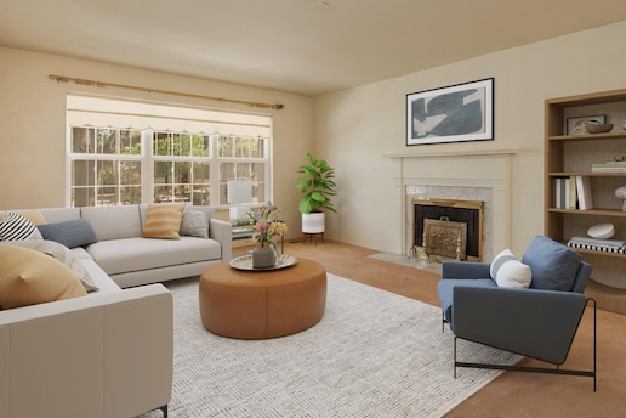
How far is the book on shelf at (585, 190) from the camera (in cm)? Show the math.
Edges: (582, 175), (586, 210)
Actual span ≈ 32.7 cm
Span in pixels = √((586 - 582)² + (210 - 175)²) = 35 px
Focal length ≈ 390 px
Distance from the camera = focal length × actual span / span in pixels = 390 × 32.7 / 35 = 364.4 cm
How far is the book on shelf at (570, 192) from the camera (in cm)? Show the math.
Edges: (571, 176), (571, 209)
Actual span ≈ 31.9 cm
Span in pixels = 209 - 176 = 33 px
Distance from the camera = focal length × actual span / span in pixels = 390 × 31.9 / 33 = 377.0 cm
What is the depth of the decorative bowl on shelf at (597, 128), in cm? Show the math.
Edges: (585, 127), (613, 127)
Actual span ≈ 25.8 cm
Span in pixels = 613 - 585 = 28 px
Distance from the camera = focal length × actual span / span in pixels = 390 × 25.8 / 28 = 359.4 cm
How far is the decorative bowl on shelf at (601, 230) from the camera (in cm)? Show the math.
Edges: (586, 233), (615, 230)
Actual span ≈ 26.8 cm
Span in pixels = √((615 - 586)² + (233 - 230)²) = 29 px
Distance from the camera = focal length × actual span / span in pixels = 390 × 26.8 / 29 = 360.4 cm
